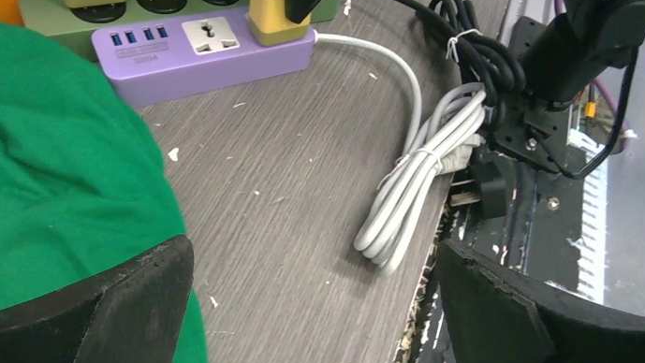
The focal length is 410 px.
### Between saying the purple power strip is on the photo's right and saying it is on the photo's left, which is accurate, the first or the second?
The second.

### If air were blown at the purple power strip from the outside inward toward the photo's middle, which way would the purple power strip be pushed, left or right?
Right.

